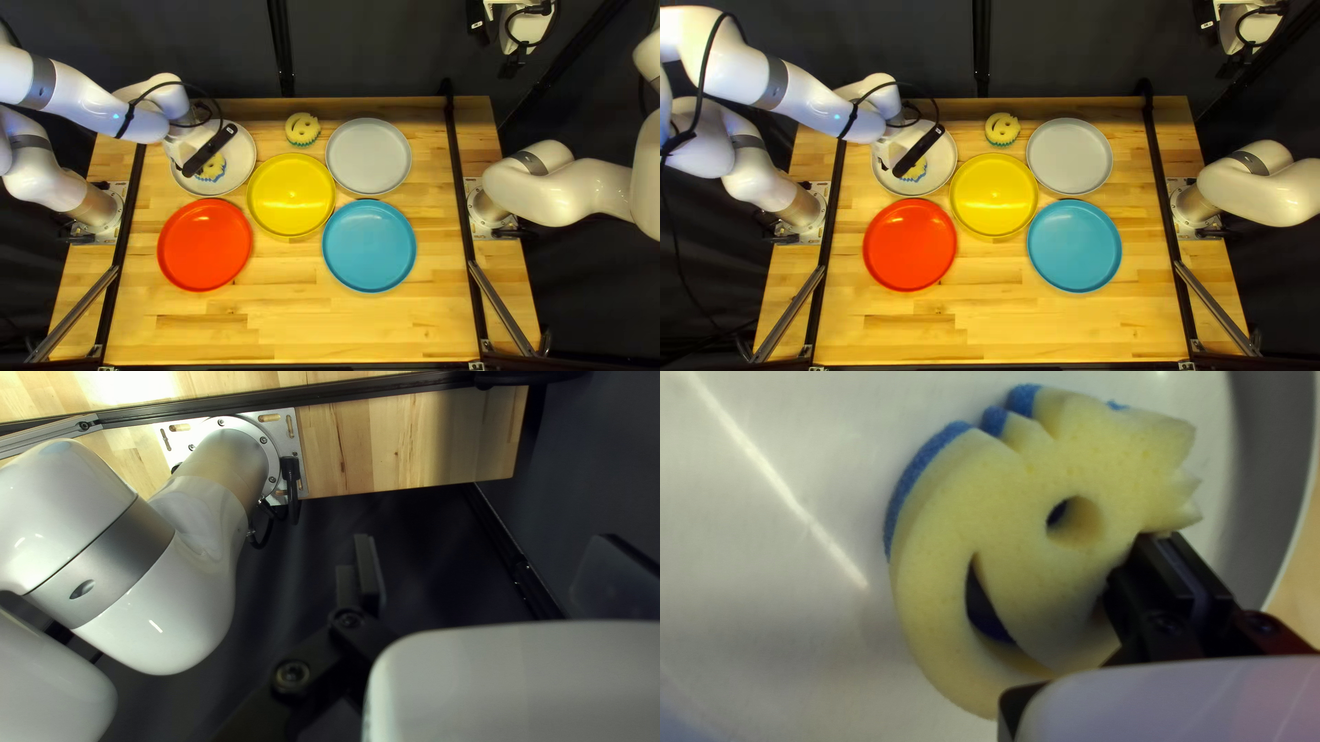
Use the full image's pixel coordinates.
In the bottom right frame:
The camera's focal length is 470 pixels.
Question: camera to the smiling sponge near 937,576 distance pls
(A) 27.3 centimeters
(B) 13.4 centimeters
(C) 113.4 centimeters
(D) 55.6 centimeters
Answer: B

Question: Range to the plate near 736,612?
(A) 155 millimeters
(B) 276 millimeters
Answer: A

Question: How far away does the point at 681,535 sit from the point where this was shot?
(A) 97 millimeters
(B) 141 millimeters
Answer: B

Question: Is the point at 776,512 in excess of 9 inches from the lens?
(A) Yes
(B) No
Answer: B

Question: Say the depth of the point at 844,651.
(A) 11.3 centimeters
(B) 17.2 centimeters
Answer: B

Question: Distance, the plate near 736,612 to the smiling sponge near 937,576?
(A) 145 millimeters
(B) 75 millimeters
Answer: B

